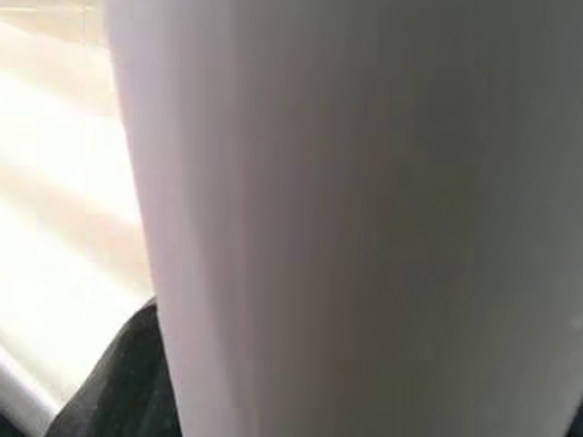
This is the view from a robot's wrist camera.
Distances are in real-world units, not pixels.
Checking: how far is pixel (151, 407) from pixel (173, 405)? 0.1 inches.
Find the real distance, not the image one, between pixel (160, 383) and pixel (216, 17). 1.4 inches.
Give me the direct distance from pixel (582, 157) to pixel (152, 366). 1.8 inches.
